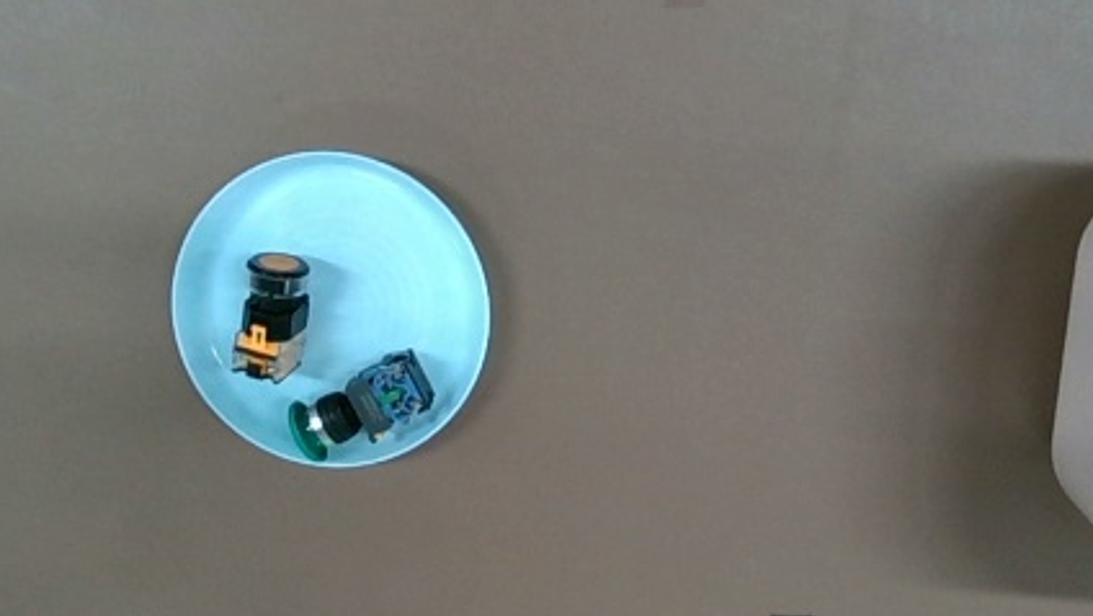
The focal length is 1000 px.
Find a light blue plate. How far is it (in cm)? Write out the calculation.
Position in the image: (398, 282)
Edge pixels: (174, 309), (488, 309)
Size in the image = 488 − 174 = 314 px
Real size ≈ 18.3 cm
Distance from the camera = focal length × real size / size in the image = 1000 × 18.3 / 314 = 58.3 cm
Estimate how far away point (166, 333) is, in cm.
59.6
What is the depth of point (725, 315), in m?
0.57
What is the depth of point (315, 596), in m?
0.62
